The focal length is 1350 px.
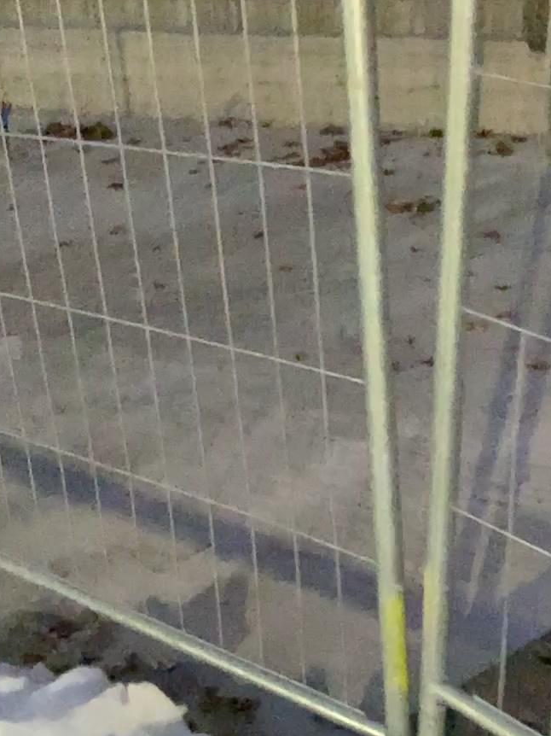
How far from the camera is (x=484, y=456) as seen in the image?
3677 mm

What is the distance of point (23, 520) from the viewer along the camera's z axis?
2.96 metres

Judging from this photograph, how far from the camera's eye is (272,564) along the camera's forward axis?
120 inches

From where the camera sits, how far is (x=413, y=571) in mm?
1979
